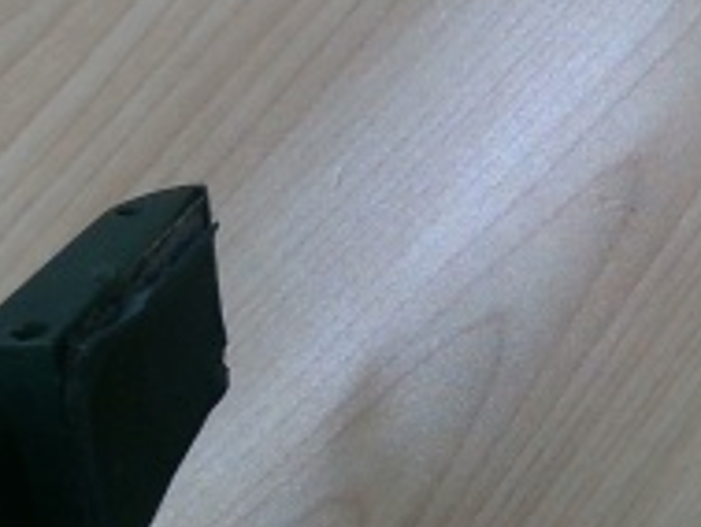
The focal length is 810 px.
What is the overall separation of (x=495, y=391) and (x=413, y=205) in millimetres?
38

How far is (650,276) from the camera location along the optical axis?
0.458ft

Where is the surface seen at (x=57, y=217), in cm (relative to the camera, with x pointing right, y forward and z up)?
(-5.6, 16.4, 0.9)

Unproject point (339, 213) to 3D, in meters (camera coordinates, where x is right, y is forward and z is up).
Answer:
(-0.002, 0.154, 0.010)

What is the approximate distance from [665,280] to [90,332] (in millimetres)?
101

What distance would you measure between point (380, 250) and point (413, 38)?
0.046 m

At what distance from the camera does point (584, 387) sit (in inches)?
5.35

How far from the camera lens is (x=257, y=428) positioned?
144 millimetres

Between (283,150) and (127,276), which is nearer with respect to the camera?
(127,276)

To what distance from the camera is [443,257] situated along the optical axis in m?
0.148

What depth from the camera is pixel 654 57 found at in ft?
0.499

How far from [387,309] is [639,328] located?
1.78 inches

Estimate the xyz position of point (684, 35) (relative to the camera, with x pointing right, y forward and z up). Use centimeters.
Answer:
(6.7, 15.2, 4.6)

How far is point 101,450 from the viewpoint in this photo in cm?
7.9

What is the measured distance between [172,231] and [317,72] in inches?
3.06

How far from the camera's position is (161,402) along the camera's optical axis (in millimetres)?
92

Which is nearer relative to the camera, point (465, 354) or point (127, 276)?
point (127, 276)

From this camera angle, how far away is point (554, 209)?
0.147m

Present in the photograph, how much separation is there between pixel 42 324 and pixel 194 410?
0.029 metres

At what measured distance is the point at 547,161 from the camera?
0.491 feet

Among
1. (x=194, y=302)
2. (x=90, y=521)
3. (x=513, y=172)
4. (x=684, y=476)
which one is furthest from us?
(x=513, y=172)

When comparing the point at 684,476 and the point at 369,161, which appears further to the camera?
the point at 369,161

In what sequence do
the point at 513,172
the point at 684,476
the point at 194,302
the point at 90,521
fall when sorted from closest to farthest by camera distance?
the point at 90,521
the point at 194,302
the point at 684,476
the point at 513,172
